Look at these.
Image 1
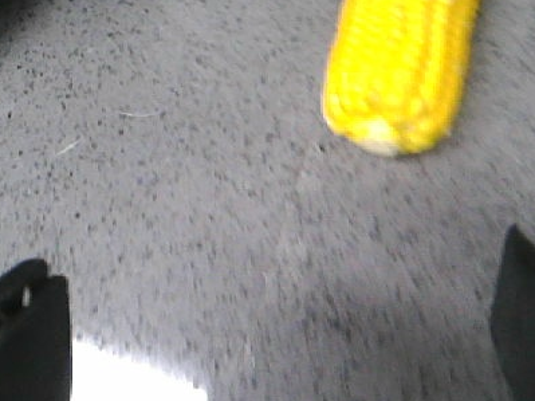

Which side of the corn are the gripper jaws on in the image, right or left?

left

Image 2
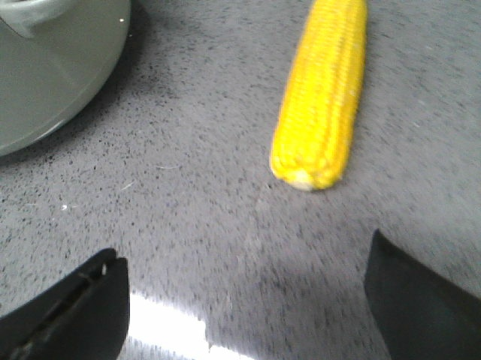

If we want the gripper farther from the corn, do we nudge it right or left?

left

